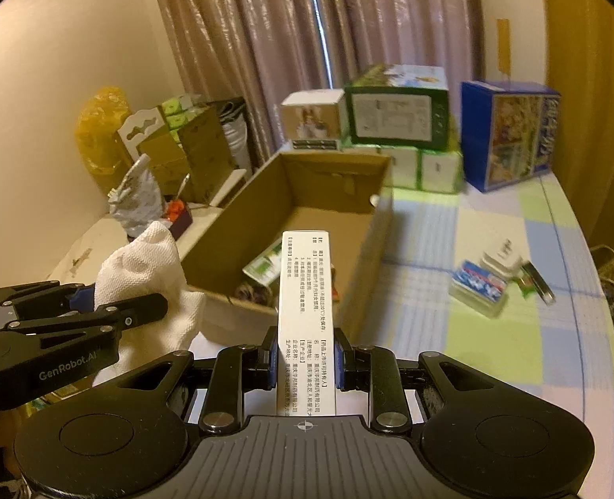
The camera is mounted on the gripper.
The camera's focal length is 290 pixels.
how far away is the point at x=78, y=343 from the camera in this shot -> Around 9.9 centimeters.
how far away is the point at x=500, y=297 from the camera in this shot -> Around 34.4 centimeters.
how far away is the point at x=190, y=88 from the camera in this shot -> Around 171.2 centimeters.
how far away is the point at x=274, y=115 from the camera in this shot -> Around 168.5 centimeters.
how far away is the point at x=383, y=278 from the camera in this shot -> Around 44.6 centimeters.
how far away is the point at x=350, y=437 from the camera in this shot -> Around 5.0 centimeters.
